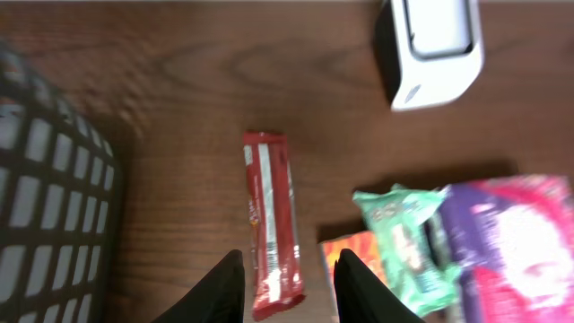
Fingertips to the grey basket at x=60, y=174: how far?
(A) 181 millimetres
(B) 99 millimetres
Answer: A
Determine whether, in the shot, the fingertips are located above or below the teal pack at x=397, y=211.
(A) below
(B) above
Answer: A
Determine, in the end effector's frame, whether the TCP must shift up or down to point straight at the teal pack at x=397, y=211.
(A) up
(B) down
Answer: B
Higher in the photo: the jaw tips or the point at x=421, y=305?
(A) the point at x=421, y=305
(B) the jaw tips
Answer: B
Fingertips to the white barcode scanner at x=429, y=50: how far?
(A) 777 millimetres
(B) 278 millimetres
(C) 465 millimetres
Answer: B
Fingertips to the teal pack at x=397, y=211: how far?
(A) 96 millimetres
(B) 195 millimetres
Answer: B
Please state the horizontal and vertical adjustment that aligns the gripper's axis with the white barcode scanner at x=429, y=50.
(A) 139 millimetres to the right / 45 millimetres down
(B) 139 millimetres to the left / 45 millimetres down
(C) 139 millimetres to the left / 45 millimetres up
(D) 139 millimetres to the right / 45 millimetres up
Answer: D
